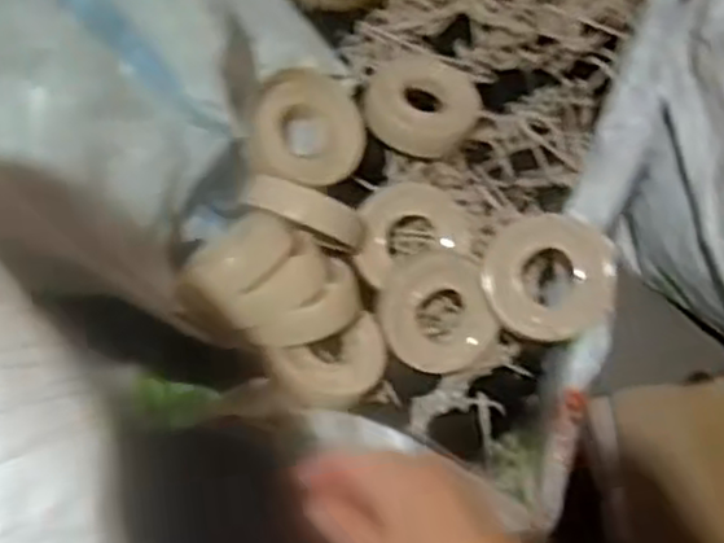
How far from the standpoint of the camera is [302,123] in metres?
1.169

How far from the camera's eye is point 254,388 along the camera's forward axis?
1.046m

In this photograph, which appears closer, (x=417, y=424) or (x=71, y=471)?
(x=71, y=471)

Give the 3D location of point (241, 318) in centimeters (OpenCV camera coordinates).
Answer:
(-14.1, 5.4, 103.7)

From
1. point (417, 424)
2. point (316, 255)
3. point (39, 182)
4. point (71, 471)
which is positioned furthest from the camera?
point (417, 424)

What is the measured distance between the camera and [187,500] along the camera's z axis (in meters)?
1.024

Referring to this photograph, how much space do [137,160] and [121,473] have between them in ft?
1.216

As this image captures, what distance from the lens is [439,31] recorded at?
4.347 ft

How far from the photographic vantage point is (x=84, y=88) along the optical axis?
40.05 inches

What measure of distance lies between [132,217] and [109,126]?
11.1 cm

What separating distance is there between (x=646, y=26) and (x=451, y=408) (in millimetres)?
590

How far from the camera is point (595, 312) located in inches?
43.11

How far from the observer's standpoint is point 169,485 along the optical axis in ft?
3.350

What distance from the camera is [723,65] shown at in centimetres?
115.6

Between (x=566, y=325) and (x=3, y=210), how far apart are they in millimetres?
657

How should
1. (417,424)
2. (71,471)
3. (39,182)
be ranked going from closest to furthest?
1. (71,471)
2. (39,182)
3. (417,424)

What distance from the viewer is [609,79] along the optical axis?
1.306 meters

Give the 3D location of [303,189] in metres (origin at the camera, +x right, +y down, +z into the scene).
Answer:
(-0.072, -0.098, 1.082)

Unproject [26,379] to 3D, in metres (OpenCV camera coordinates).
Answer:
(-0.161, 0.052, 0.423)

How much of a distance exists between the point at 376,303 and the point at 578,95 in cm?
44.1

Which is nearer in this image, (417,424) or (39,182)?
(39,182)

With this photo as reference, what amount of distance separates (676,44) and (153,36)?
2.232 ft

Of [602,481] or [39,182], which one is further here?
[602,481]
